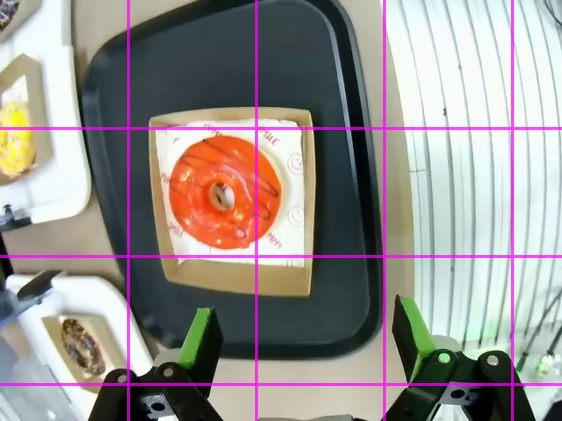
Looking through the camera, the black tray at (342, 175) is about two hundred fifty-two millimetres away.
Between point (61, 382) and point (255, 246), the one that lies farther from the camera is point (61, 382).
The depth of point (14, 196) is three hundred forty-four millimetres.
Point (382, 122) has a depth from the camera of two hundred thirty-one millimetres.
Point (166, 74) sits two hundred fifty-six millimetres from the camera.
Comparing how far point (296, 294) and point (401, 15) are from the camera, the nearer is point (296, 294).
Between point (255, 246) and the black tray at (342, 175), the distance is ninety-three millimetres.
